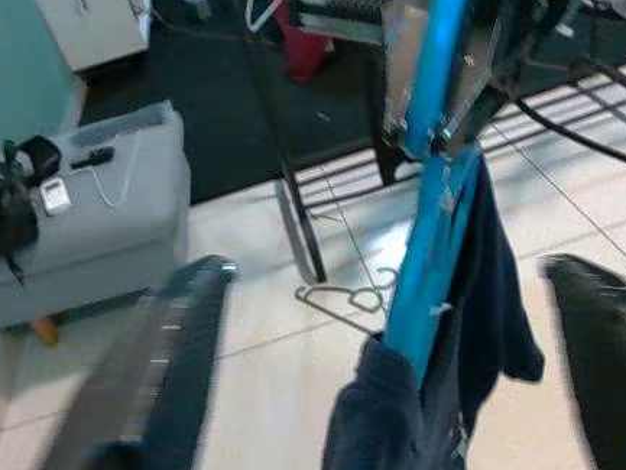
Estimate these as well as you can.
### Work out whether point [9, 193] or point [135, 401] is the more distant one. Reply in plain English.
Point [9, 193].

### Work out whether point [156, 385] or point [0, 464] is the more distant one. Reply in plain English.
Point [0, 464].

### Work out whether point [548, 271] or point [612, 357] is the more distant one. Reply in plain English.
Point [548, 271].

